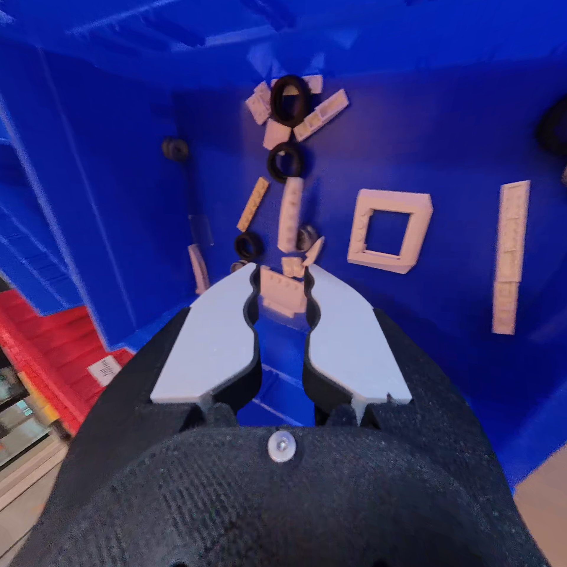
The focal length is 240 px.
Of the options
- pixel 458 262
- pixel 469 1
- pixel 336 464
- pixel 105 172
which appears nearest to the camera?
pixel 336 464

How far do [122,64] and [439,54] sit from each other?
0.168 metres

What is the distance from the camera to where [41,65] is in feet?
0.423

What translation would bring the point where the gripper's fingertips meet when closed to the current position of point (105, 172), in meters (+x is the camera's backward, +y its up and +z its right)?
(-0.025, 0.069, -0.126)

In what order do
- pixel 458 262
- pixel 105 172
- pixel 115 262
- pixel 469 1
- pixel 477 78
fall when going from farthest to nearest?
pixel 115 262
pixel 105 172
pixel 458 262
pixel 477 78
pixel 469 1

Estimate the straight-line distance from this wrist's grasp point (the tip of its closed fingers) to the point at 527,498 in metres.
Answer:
0.250

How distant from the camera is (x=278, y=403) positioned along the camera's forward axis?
0.553 ft

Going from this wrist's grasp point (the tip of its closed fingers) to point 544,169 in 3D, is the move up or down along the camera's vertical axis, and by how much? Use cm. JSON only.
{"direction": "up", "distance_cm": 4.2}

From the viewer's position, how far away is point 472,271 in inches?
5.31

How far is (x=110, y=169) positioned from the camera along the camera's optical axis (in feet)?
0.560

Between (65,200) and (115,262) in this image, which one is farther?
(115,262)

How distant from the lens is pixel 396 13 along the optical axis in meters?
0.078

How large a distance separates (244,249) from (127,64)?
0.439ft

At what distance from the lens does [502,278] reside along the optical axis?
0.405 feet

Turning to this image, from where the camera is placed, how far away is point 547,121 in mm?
96

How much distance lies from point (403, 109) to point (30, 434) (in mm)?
6425

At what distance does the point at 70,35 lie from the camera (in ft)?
0.375

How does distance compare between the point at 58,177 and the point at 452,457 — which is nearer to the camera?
the point at 452,457

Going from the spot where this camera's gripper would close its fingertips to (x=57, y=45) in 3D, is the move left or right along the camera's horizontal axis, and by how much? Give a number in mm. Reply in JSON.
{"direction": "left", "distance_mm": 118}

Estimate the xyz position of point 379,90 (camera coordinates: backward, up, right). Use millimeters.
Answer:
(-122, 99, 49)

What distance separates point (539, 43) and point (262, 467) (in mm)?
167

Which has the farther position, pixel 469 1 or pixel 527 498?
pixel 527 498

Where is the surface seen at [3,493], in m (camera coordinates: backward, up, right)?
(-4.006, -3.533, -4.717)

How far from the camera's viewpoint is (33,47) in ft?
0.410

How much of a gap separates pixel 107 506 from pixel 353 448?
0.046 m

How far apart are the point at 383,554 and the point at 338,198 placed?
154 mm

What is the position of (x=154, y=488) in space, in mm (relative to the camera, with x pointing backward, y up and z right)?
(-44, -38, -24)
